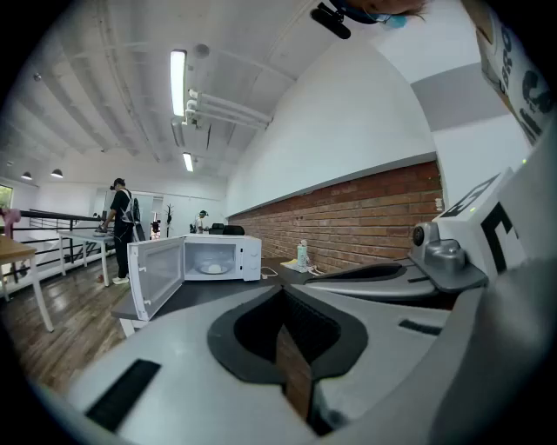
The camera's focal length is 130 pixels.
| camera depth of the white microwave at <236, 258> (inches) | 28.7 |
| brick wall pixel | <365, 218> |
